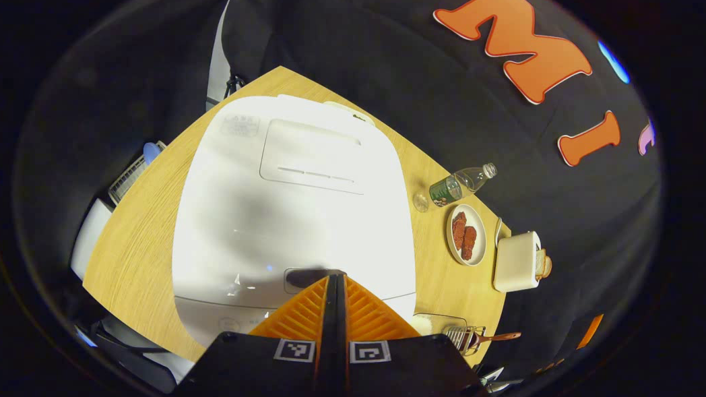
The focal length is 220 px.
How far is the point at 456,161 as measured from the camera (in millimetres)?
652

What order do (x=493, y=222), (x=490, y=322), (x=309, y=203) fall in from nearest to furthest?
(x=309, y=203) → (x=490, y=322) → (x=493, y=222)

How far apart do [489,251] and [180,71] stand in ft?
4.739

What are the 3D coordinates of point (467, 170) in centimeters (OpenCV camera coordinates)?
(24.0, -6.5, 39.9)

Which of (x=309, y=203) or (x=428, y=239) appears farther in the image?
(x=428, y=239)

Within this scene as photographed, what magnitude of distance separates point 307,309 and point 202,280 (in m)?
0.090

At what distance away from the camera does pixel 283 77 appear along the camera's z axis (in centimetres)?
54.9

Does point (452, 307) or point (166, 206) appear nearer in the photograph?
point (166, 206)

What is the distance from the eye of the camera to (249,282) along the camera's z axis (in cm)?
14.3

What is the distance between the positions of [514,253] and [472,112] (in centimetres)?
56.6

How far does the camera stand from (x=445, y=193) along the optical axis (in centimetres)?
44.1

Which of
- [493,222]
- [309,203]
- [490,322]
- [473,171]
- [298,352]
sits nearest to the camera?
[298,352]

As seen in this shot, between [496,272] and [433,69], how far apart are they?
77.5cm

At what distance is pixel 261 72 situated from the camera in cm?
77.7

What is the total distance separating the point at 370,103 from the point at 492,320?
0.983 metres

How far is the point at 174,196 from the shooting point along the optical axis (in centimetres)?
30.8

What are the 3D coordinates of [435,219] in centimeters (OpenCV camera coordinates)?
(21.9, 6.3, 53.9)

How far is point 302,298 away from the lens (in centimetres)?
11.7

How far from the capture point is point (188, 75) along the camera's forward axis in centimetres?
58.9

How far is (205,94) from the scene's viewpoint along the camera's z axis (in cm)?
85.5

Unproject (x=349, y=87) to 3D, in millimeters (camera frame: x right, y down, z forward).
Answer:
(-5, -407, 611)

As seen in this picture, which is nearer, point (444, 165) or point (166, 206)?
point (166, 206)

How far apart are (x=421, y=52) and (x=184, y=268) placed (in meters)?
0.647
